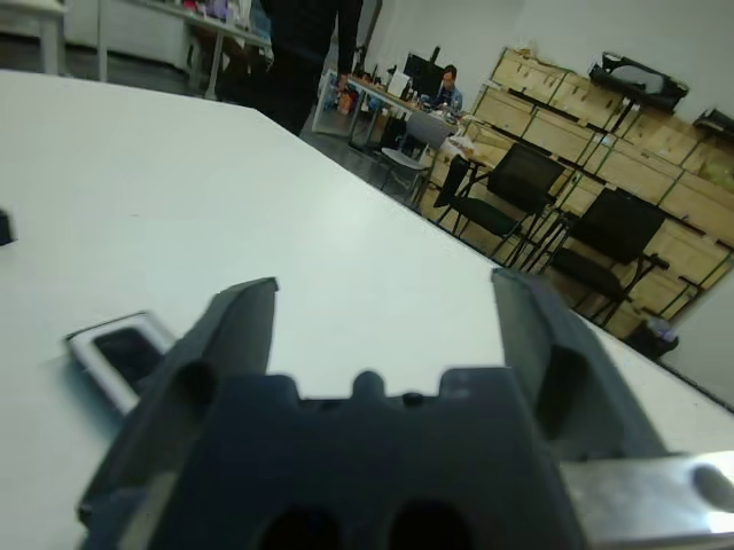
Compute the depth of point 438,109 in camera coordinates. -> About 11.1 ft
Between point 438,159 and point 180,114, which is further from where the shot was taken? -> Point 438,159
What's the extra depth of point 460,139 beyond point 79,415? -> About 8.4 ft
Guess how far point 165,99 is from the lens. -> About 2.2 ft
Point 453,120 is how far from the camera? -> About 10.1 ft
Estimate the true distance between point 180,114 and point 460,139. -> About 8.3 ft
